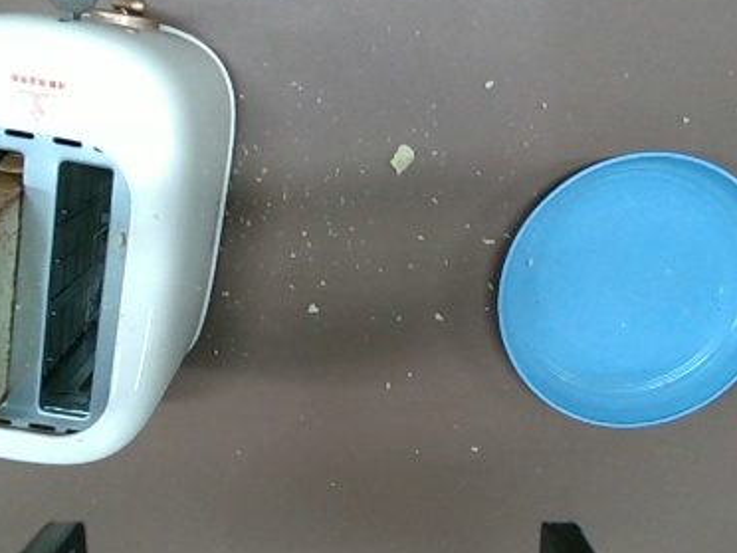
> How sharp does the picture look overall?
Slightly soft and grainy
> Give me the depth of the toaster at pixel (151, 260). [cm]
36.4
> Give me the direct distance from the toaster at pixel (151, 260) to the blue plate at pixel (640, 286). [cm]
34.8
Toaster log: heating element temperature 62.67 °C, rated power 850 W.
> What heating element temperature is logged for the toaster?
62.67 °C
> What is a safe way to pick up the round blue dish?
Grip it by the rim
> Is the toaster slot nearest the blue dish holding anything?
No, that slot is empty.
